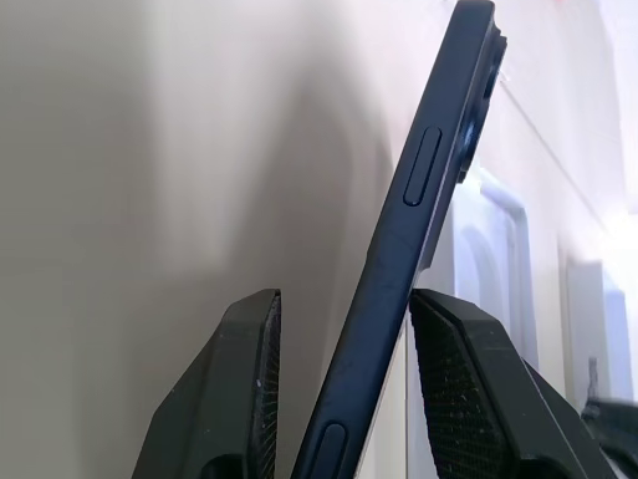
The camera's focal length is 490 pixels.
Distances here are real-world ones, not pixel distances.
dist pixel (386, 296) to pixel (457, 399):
2.1 centimetres
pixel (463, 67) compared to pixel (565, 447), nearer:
Pixel (565, 447)
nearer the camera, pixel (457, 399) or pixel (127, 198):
Pixel (457, 399)
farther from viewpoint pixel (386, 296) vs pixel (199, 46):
Pixel (199, 46)
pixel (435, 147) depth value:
9.7 centimetres
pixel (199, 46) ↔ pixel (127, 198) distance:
4.6 centimetres
